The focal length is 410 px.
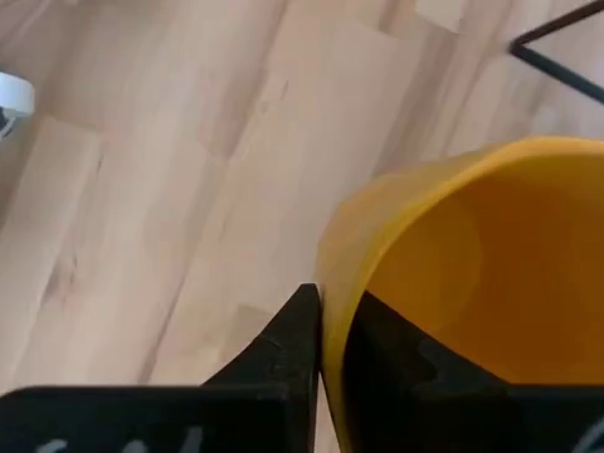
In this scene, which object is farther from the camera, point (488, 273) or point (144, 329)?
point (144, 329)

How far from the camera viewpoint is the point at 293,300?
0.094 metres

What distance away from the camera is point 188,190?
310 millimetres

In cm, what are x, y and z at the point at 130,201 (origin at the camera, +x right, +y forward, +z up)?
(-12.9, 30.2, 1.8)

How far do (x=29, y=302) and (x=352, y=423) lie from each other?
11.59 inches

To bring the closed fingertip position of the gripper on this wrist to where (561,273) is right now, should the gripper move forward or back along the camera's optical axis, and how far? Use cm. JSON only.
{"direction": "forward", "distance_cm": 2.0}

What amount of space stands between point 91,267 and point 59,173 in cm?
7.2

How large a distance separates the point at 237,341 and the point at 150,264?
92mm

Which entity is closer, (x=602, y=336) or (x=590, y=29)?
(x=602, y=336)

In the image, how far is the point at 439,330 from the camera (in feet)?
0.505

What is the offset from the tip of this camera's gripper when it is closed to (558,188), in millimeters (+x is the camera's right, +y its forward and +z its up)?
(61, 3, 30)

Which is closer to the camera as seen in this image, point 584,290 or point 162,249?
point 584,290

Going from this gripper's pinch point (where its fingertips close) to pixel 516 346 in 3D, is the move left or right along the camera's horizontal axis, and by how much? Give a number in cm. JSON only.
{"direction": "right", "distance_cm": 6.4}

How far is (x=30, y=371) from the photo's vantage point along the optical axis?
0.968 ft

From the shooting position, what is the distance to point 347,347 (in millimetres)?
91

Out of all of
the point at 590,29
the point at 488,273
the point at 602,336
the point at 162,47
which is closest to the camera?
the point at 602,336

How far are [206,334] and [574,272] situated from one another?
263 mm

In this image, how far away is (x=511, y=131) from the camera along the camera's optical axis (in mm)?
365

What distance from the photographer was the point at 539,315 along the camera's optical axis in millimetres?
135

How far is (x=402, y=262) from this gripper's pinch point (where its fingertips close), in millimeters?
49

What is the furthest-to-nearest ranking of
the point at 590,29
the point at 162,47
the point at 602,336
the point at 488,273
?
the point at 590,29 > the point at 162,47 > the point at 488,273 > the point at 602,336

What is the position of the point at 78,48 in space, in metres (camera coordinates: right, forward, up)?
(-0.160, 0.287, 0.128)

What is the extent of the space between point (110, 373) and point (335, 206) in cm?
21.9

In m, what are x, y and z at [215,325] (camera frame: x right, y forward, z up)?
(-0.069, 0.323, -0.079)

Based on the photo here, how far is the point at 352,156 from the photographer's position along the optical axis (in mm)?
336

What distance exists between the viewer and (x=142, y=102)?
0.299m

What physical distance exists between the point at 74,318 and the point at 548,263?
30.6 centimetres
